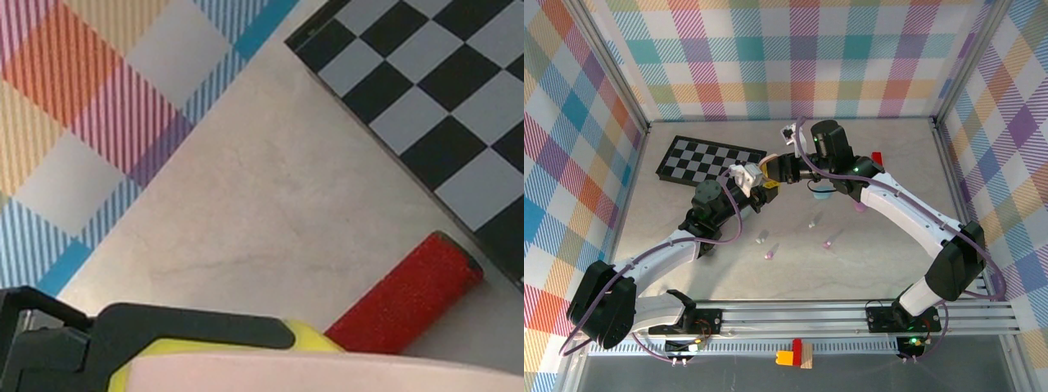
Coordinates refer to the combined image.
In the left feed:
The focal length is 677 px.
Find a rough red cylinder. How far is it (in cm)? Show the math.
Location: (404, 298)
Edges: (383, 279), (428, 328)
Span in pixels = √((428 − 383)² + (328 − 279)²) = 67 px
True span ≈ 3.8 cm
Depth = focal length × true span ÷ span in pixels = 677 × 3.8 ÷ 67 = 38.4 cm
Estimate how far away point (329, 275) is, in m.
0.474
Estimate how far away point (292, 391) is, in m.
0.071
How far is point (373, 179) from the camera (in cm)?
48.6
